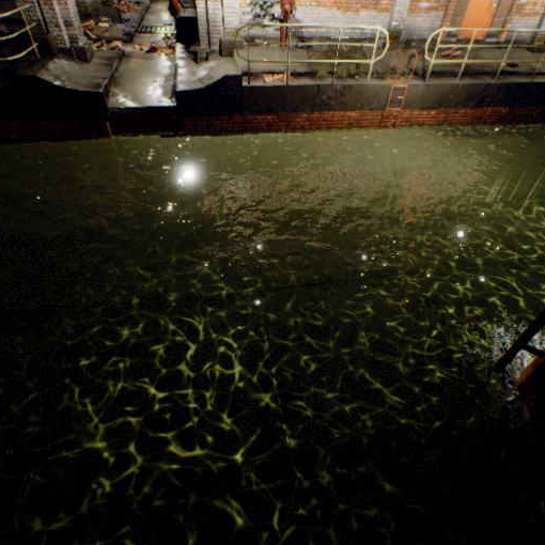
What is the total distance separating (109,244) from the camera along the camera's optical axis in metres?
10.8

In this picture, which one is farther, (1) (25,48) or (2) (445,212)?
(2) (445,212)

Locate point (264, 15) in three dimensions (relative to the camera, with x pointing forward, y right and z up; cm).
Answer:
(936, -22, 729)

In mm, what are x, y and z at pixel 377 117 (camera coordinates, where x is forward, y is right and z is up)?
(9750, 3089, 4565)

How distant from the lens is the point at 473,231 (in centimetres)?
1246

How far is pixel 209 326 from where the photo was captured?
971 cm

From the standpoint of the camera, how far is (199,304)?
33.1ft

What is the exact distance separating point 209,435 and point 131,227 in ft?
21.8

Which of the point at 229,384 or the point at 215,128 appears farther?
the point at 215,128

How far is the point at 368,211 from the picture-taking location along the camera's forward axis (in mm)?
12172

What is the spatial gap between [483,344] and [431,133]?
652cm

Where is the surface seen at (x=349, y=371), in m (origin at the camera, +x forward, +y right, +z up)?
(8.90, 2.01, -2.53)

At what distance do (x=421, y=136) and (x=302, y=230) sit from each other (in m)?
4.76

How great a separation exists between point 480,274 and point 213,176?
368 inches

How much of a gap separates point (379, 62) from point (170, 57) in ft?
22.3

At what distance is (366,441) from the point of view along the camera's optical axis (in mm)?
7518

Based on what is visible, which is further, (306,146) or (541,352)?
(306,146)

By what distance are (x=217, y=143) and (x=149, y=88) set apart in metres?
2.26

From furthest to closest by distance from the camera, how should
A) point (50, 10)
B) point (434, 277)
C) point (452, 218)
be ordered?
point (452, 218) > point (434, 277) > point (50, 10)

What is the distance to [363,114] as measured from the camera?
9625 millimetres

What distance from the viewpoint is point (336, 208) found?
11828 millimetres

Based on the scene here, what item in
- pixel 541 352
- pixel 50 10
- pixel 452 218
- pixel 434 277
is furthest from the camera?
pixel 452 218

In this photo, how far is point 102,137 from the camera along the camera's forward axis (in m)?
8.76
